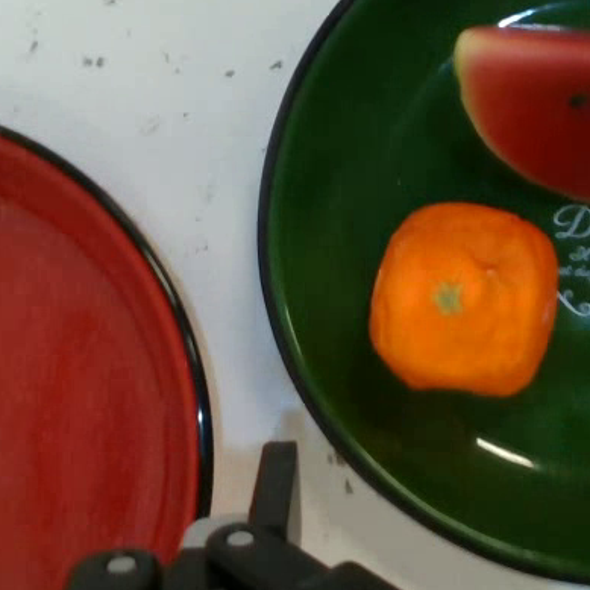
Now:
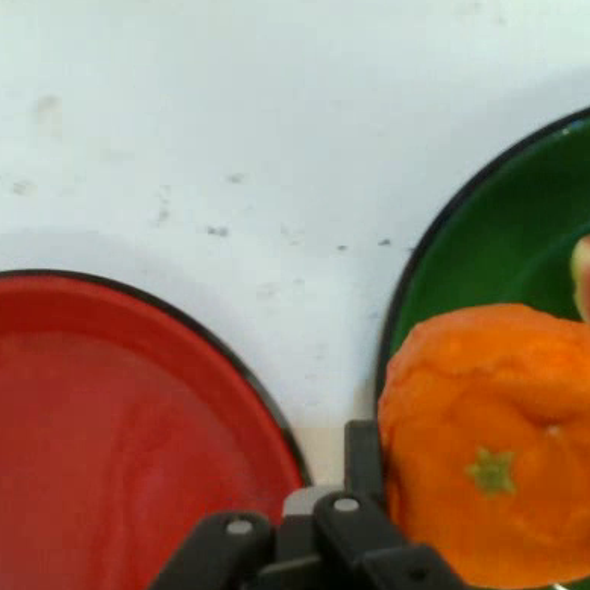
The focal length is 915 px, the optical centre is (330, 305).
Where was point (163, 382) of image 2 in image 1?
[39, 230]
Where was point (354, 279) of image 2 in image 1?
[244, 109]
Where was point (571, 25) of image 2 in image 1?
out of view
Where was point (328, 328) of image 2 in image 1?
[217, 164]
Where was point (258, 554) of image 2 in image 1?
on the gripper
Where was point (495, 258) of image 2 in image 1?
[392, 74]
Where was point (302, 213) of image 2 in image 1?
[185, 36]
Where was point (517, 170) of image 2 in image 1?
out of view
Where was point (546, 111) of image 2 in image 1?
out of view
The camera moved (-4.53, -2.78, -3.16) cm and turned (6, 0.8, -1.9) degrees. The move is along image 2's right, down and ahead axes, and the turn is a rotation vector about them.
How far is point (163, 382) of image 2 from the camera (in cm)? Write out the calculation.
In image 1: (39, 230)
Lens distortion: small
Without the rotation = (39, 230) rotated by (-6, -0.8, 1.9) degrees = (27, 316)
Parallax in x = 27 - 163 = -136 px
Pixels from centre = 27 - 330 = -303 px
Depth = (focal length * move right - pixels from centre * move ahead) / parallax = (915 * (-4.53) - (-303) * (-3.16)) / (-136) = (-4144.95 - 957.48) / (-136) = -5102.43 / (-136) = 37.5 cm
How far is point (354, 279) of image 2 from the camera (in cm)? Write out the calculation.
In image 1: (244, 109)
Lens distortion: small
Without the rotation = (244, 109) rotated by (-6, -0.8, 1.9) degrees = (238, 204)
Parallax in x = 238 - 354 = -116 px
Pixels from centre = 238 - 330 = -92 px
Depth = (focal length * move right - pixels from centre * move ahead) / parallax = (915 * (-4.53) - (-92) * (-3.16)) / (-116) = (-4144.95 - 290.72) / (-116) = -4435.67 / (-116) = 38.2 cm
